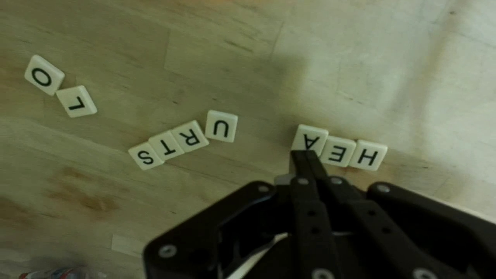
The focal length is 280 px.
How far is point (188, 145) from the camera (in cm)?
18.6
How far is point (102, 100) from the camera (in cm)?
18.0
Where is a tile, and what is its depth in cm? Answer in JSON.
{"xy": [311, 135], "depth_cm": 17.6}
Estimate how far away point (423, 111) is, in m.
0.16
